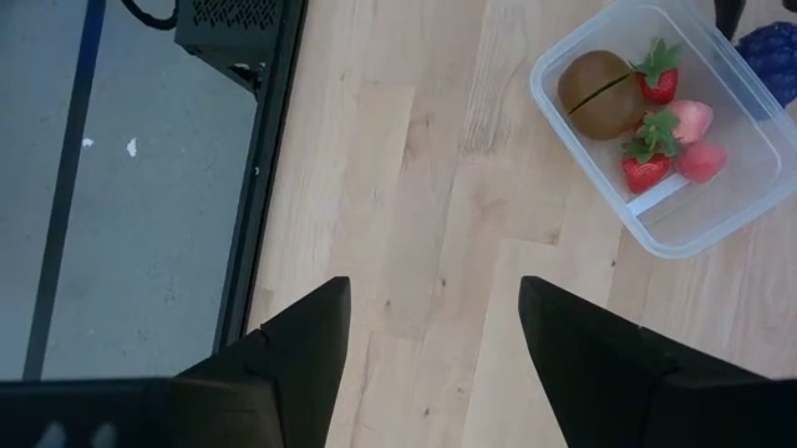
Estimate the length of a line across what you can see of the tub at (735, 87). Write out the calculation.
True size: about 12.1 cm
Edges: (592, 180), (746, 65)
Size in pixels = sqrt((746 - 592)^2 + (180 - 65)^2) = 192 px
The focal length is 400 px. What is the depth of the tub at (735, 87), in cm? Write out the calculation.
Depth = focal length * true size / size in pixels = 400 * 12.1 / 192 = 25.2 cm
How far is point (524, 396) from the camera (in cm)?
33.1
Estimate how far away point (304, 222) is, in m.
0.360
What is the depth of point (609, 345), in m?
0.068
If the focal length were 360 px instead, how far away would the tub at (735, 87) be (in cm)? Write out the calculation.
Depth = focal length * true size / size in pixels = 360 * 12.1 / 192 = 22.7 cm
